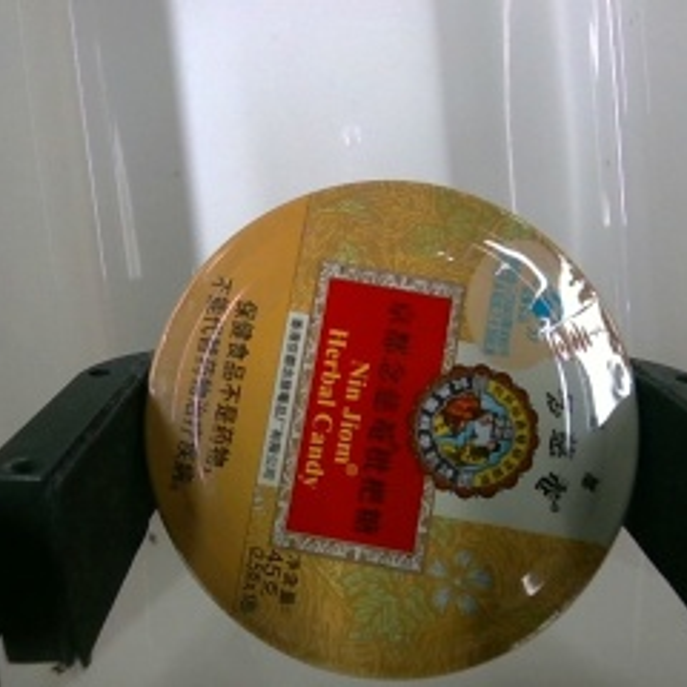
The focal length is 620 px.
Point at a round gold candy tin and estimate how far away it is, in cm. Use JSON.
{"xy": [393, 405], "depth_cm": 8.1}
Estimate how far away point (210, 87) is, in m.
0.182
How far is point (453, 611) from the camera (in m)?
0.081
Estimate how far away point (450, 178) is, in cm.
18.3
